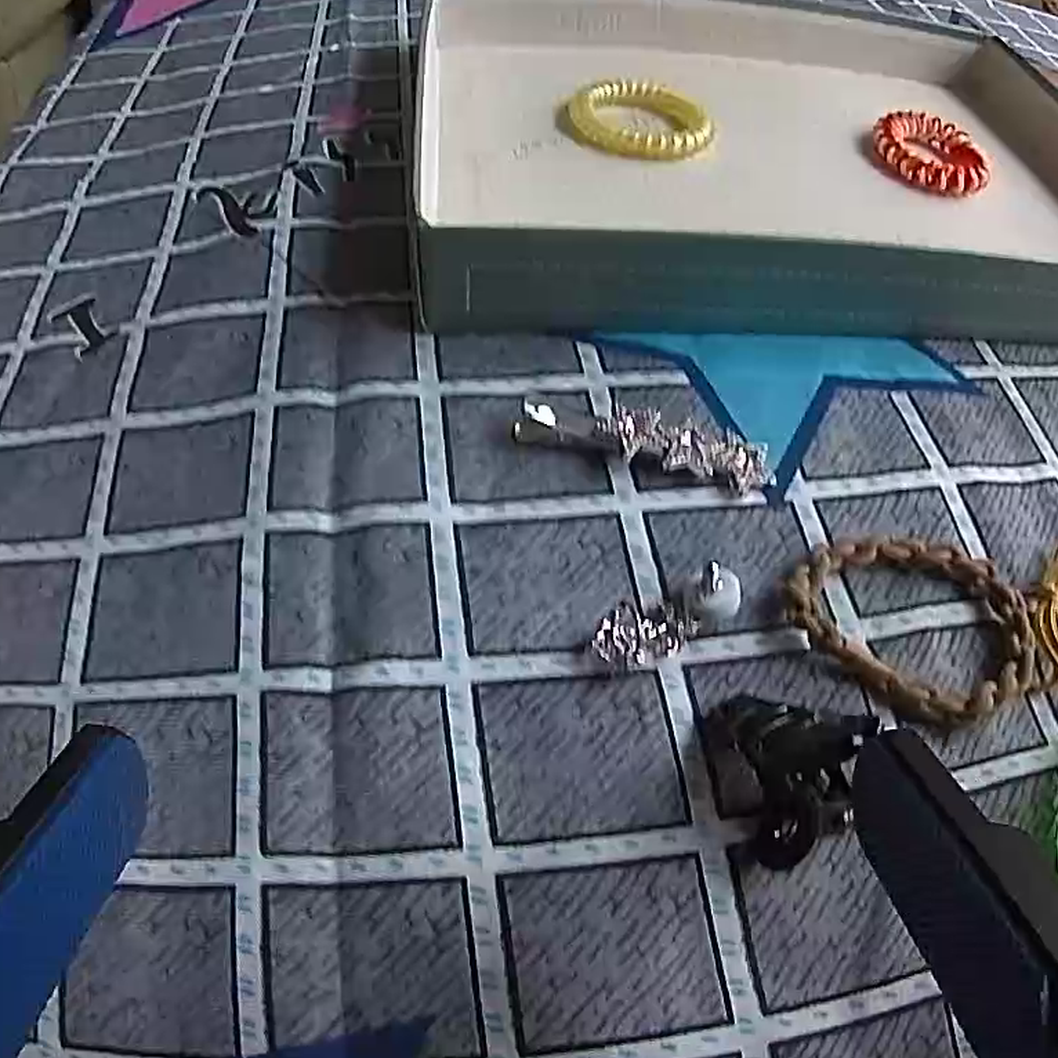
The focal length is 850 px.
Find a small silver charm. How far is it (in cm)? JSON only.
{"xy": [638, 433], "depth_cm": 19.9}
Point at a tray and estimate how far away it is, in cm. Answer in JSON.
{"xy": [945, 276], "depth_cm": 21.5}
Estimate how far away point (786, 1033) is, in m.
0.122
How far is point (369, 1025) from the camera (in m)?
0.124
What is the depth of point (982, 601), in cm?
17.9
